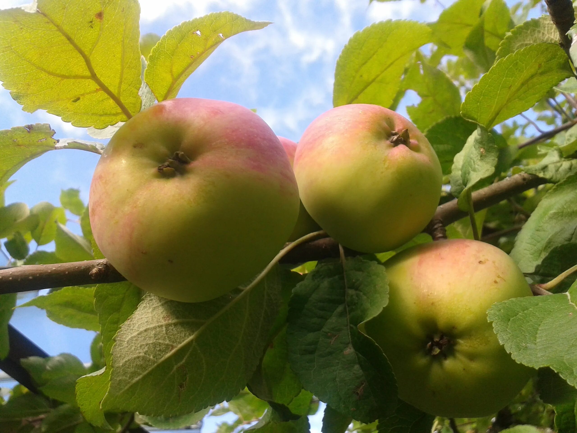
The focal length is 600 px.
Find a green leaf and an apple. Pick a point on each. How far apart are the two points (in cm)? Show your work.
Green leaf: pixel (190, 350), depth ~ 22.6 cm
Apple: pixel (193, 198), depth ~ 19.4 cm
Gap across the image ~ 5.6 cm
Depth gap = 22.6 - 19.4 = 3.2 cm
Straight-line distance = sqrt(gap across the image**2 + depth gap**2) = sqrt(5.6**2 + 3.2**2) = 6.4 cm
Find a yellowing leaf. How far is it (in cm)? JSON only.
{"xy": [190, 49], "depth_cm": 23.0}
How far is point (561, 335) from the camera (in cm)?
18.9
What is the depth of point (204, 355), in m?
0.229
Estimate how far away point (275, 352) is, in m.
0.274
